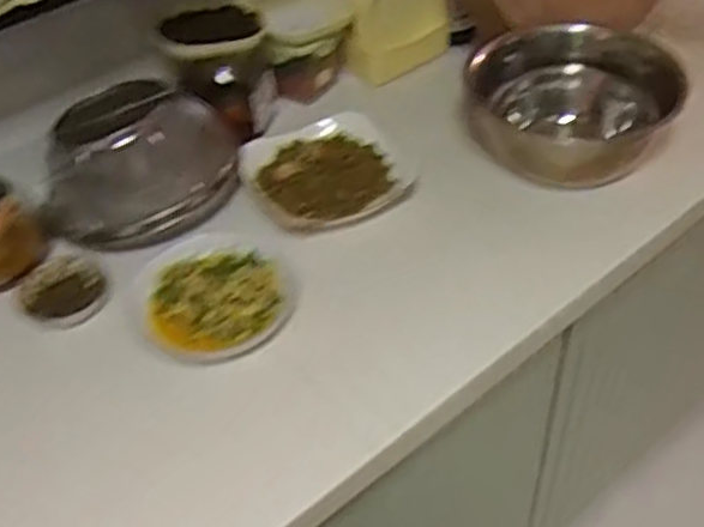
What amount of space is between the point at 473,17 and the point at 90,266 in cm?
65.2

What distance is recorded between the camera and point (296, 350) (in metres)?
0.79

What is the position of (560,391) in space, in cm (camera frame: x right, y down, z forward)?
(27.0, 16.5, 103.3)

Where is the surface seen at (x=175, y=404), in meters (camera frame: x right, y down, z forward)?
(-0.171, 0.136, 0.770)

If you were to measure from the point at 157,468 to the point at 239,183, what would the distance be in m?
0.38

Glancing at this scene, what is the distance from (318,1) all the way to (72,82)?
13.05 inches

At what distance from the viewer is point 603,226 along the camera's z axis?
89.5 centimetres

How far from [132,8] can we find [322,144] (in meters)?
0.31

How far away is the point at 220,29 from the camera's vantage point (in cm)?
102.4

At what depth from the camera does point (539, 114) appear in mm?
990

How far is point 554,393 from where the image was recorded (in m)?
1.03

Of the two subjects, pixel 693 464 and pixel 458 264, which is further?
pixel 693 464

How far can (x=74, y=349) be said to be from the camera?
0.80 m

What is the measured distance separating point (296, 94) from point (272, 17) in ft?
0.46

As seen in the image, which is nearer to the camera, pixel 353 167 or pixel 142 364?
pixel 142 364

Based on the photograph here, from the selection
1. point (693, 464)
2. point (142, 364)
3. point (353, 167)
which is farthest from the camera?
point (693, 464)

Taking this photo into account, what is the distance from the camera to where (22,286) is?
87.0cm

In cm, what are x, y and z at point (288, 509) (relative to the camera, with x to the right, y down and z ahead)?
(-5.5, 21.2, 68.6)

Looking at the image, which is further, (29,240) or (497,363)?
(29,240)

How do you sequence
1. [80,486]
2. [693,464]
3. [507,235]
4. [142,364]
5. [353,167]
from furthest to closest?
[693,464] → [353,167] → [507,235] → [142,364] → [80,486]

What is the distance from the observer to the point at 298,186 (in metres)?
0.96

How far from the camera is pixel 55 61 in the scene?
0.97m

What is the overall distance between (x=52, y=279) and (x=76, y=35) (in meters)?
0.31
